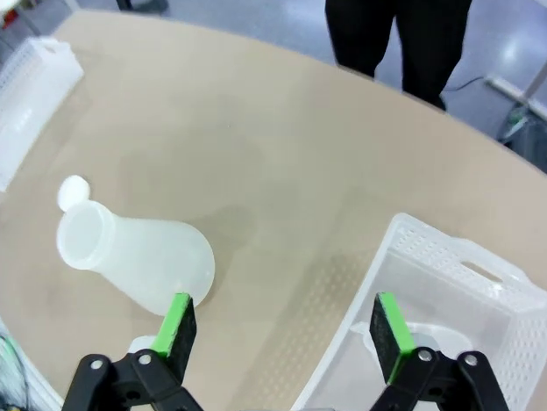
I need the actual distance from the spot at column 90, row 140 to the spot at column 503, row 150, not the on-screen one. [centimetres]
Best guess: 60.0 centimetres.

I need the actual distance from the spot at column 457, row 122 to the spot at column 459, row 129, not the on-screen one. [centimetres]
Best guess: 1.2 centimetres.

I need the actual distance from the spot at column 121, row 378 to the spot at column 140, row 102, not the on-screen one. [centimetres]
Best guess: 43.1 centimetres.

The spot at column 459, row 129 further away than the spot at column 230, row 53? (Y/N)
N

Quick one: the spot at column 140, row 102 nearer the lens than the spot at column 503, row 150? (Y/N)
N

